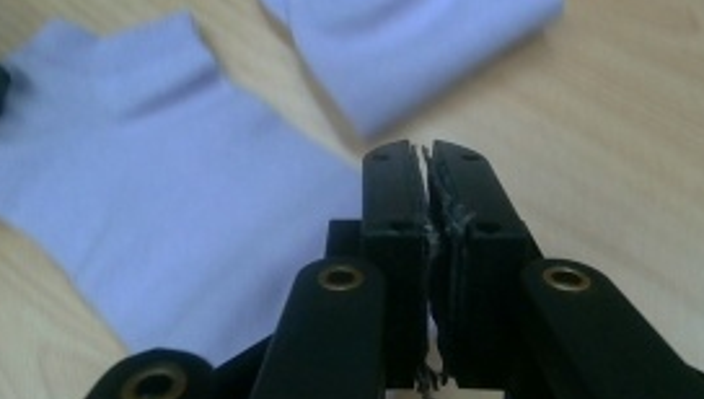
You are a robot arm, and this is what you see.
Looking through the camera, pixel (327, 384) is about 57 mm away.
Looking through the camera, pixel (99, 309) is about 168 mm away.
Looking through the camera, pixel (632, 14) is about 202 mm away.
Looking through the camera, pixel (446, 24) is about 185 mm away.
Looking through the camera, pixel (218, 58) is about 206 mm away.
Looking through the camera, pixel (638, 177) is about 177 mm away.
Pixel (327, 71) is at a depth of 185 mm.
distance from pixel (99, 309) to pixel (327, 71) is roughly 101 mm
